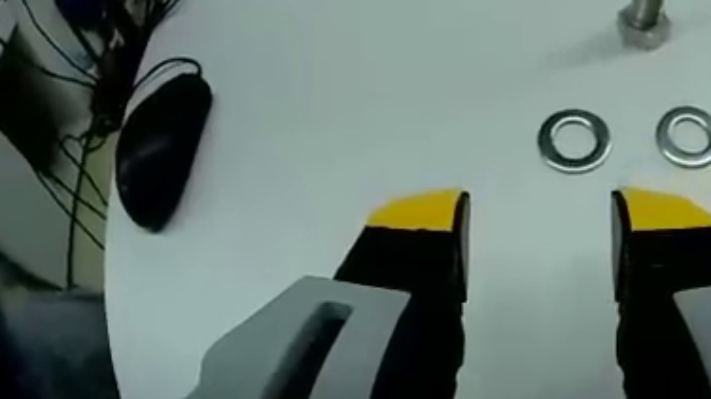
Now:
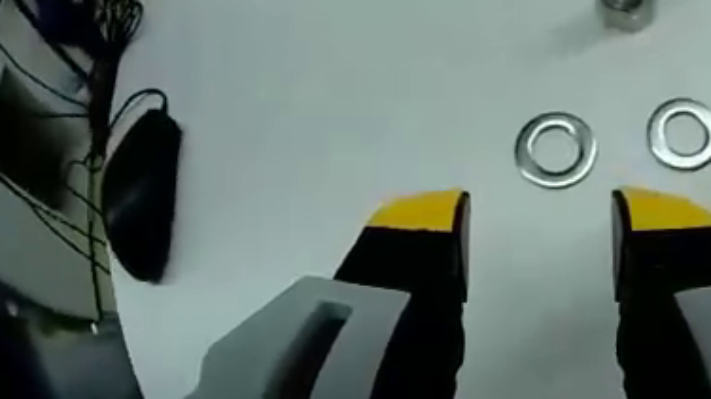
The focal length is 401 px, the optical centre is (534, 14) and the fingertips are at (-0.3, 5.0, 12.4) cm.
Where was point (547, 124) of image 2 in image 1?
[567, 119]
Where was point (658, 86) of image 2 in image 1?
[669, 94]
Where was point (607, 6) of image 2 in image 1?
[628, 25]
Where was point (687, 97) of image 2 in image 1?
[694, 106]
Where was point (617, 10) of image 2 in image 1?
[636, 28]
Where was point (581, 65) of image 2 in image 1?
[599, 73]
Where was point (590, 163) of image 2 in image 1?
[606, 154]
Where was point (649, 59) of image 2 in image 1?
[662, 72]
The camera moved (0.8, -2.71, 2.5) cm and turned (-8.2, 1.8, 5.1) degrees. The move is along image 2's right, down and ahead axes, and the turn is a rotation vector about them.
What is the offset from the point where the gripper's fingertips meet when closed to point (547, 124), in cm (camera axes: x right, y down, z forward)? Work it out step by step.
Match in image 1: (567, 119)
Lens distortion: small
Without the rotation = (567, 119) rotated by (8.2, -1.8, -5.1) degrees = (560, 57)
Disparity in y = 57 − 124 = -67 px
Pixels from centre = 57 − 14 = 43 px
Depth = (focal length × move down − pixels from centre × move ahead) / disparity = (401 × (-2.71) − 43 × 2.5) / (-67) = (-1086.71 − 107.5) / (-67) = -1194.21 / (-67) = 17.8 cm
Right of the camera = (x − centre x) × depth / focal length = (547 − 534) × 17.8 / 401 = 0.6 cm
Down from the camera = (y − centre y) × depth / focal length = (124 − 14) × 17.8 / 401 = 4.9 cm
From the fingertips = (right, down, depth) − fingertips = (0.6, 4.9, 17.8) − (-0.3, 5.0, 12.4) = (0.9, -0.1, 5.4) cm
If I closed now, would that point be between the fingertips? no
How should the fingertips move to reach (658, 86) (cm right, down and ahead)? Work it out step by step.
Match in image 1: (669, 94)
Lens distortion: small
Without the rotation = (669, 94) rotated by (8.2, -1.8, -5.1) degrees = (657, 24)
Disparity in y = 24 − 86 = -62 px
Pixels from centre = 24 − 14 = 10 px
Depth = (focal length × move down − pixels from centre × move ahead) / disparity = (401 × (-2.71) − 10 × 2.5) / (-62) = (-1086.71 − 25) / (-62) = -1111.71 / (-62) = 17.9 cm
Right of the camera ≈ 5.8 cm
Down from the camera ≈ 3.4 cm
From the fingertips = (right, down, depth) − fingertips = (5.8, 3.4, 17.9) − (-0.3, 5.0, 12.4) = (6.1, -1.6, 5.5) cm
If I closed now, would that point be between the fingertips? no
